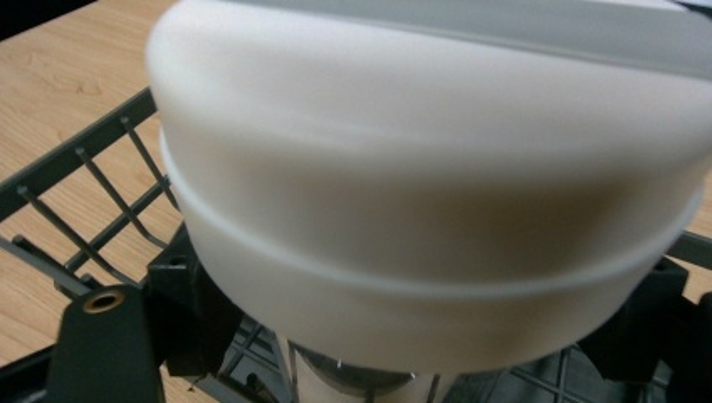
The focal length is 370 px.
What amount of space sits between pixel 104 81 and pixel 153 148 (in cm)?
11.8

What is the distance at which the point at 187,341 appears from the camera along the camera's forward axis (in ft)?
0.238

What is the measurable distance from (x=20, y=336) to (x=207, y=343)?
0.182m

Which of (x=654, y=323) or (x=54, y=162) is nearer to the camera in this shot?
(x=654, y=323)

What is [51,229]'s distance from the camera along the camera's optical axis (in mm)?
225

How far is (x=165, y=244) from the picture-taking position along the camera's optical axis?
21.6 cm

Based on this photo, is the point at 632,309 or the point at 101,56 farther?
the point at 101,56

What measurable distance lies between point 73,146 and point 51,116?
233 mm

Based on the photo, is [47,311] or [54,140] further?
[54,140]

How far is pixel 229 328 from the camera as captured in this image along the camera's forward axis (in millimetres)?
82

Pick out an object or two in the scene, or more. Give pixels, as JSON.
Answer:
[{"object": "bowl", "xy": [429, 168]}]

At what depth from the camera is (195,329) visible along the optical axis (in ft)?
0.235

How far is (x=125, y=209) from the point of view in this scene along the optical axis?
0.496 feet

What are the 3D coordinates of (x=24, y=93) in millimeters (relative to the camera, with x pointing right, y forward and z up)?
(-288, 316, 94)

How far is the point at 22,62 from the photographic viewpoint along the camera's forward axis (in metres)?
0.346

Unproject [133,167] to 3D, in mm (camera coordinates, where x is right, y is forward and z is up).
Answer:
(-158, 259, 24)

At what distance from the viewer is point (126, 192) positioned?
0.800 feet

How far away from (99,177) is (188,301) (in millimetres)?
94
